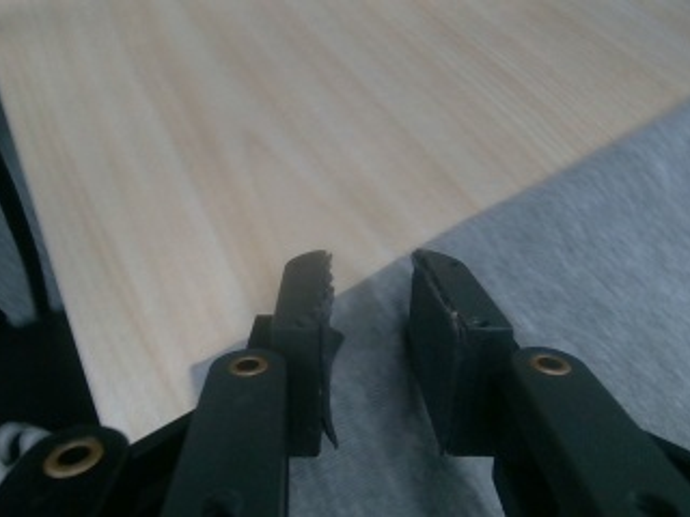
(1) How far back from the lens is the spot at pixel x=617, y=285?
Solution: It's 12.1cm away.
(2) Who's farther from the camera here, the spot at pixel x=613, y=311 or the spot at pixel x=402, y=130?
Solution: The spot at pixel x=402, y=130 sits farther back.
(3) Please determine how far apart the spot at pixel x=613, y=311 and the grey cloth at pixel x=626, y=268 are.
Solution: Straight line: 1.3cm.
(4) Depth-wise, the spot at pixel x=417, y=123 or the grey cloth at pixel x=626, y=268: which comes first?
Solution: The grey cloth at pixel x=626, y=268 is nearer.
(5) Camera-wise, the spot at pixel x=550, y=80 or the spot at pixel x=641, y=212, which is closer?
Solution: Closer: the spot at pixel x=641, y=212
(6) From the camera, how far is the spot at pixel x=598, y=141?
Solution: Maybe 14.3cm.
